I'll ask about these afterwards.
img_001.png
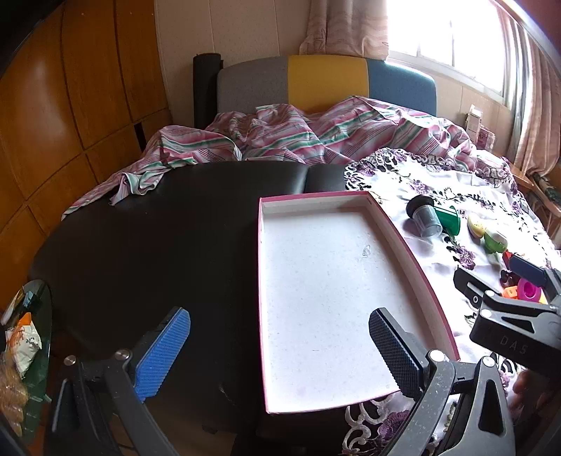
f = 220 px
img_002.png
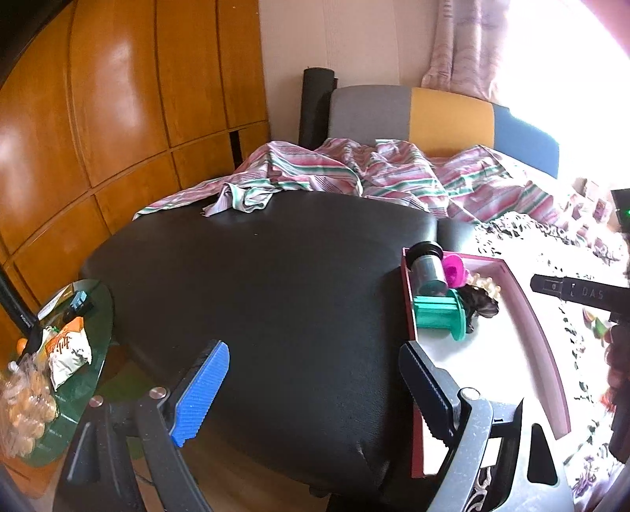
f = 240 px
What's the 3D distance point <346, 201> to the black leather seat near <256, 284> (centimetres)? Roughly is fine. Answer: 33
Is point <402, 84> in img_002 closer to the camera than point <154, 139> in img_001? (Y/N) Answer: N
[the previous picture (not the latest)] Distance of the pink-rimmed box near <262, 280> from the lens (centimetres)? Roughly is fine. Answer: 24
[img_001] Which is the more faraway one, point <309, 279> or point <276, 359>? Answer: point <309, 279>
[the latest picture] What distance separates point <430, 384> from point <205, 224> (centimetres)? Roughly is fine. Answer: 57
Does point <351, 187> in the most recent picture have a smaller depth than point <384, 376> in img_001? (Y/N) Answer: N
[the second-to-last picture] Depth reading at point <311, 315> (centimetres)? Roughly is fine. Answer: 22
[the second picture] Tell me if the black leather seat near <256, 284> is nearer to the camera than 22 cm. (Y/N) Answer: N
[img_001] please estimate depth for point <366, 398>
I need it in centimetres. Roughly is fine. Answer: 15
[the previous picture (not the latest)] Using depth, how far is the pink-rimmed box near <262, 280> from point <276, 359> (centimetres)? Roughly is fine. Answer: 9
